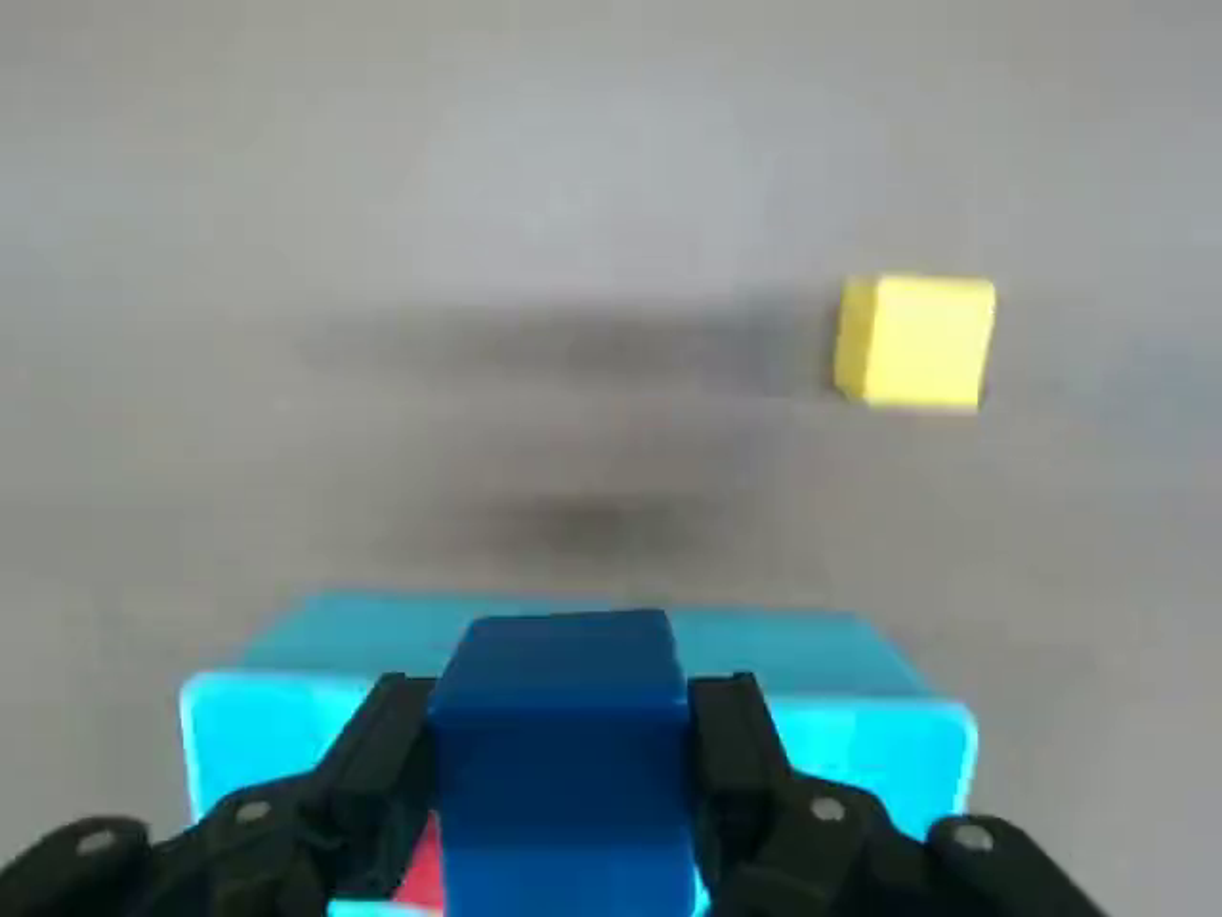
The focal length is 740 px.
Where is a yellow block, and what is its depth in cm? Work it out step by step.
Position in the image: (913, 333)
Opposite edges: (838, 337), (987, 345)
Span in the image = sqrt((987 - 838)^2 + (345 - 337)^2) = 149 px
Physical span: about 6.2 cm
Distance = focal length * physical span / span in the image = 740 * 6.2 / 149 = 30.8 cm
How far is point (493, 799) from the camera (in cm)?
12.5
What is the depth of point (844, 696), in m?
0.30
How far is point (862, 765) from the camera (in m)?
0.39
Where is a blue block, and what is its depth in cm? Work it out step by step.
Position in the image: (558, 715)
Opposite edges: (440, 773), (682, 762)
Span in the image = sqrt((682 - 440)^2 + (773 - 762)^2) = 242 px
Physical span: about 4.1 cm
Distance = focal length * physical span / span in the image = 740 * 4.1 / 242 = 12.5 cm
